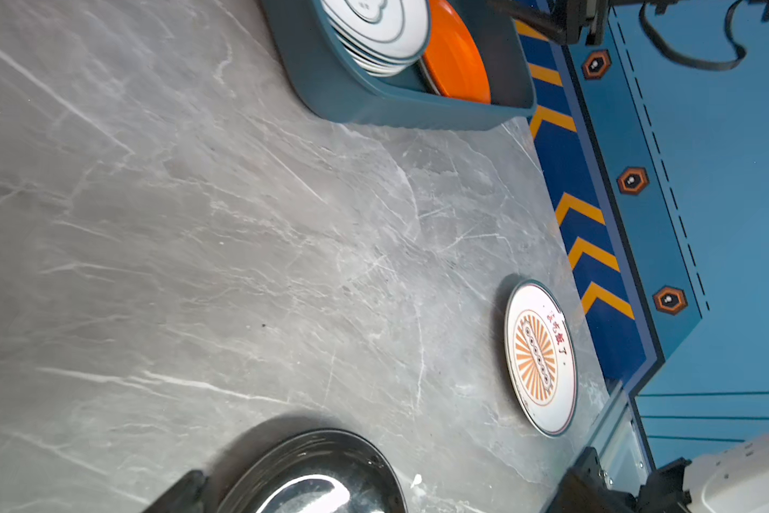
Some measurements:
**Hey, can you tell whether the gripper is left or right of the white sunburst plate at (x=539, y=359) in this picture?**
left

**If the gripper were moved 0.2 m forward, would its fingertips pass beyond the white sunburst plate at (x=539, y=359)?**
no

